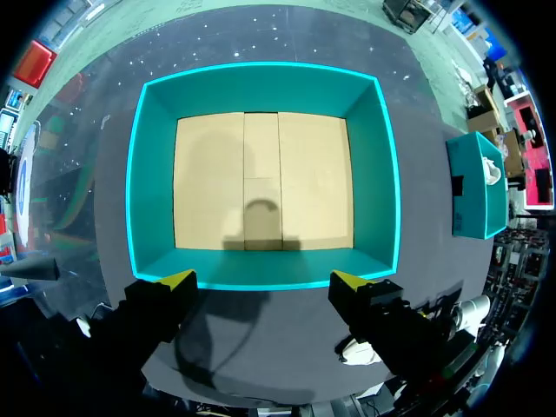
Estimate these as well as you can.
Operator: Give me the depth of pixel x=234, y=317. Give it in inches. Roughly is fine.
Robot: 13
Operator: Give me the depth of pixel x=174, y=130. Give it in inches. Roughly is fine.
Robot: 13
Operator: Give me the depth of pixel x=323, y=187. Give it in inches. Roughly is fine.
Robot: 13
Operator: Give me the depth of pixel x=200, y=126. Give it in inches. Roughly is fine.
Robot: 13
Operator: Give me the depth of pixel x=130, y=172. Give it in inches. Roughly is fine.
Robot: 8
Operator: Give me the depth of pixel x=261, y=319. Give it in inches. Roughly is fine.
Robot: 13
